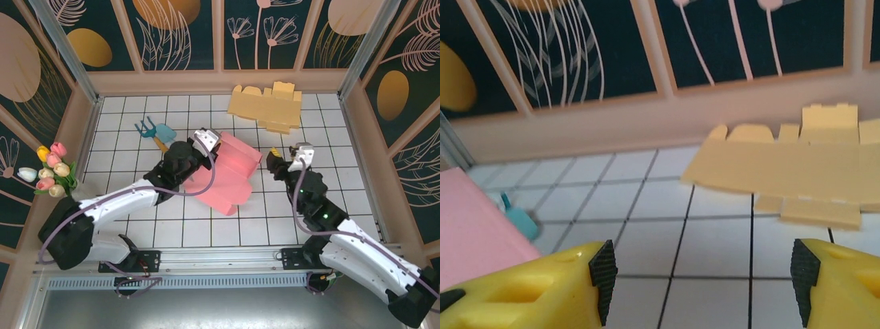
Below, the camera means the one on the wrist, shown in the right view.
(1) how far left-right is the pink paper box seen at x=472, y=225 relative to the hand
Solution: 11.6 cm to the left
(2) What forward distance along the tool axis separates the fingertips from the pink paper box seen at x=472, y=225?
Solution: 5.5 cm
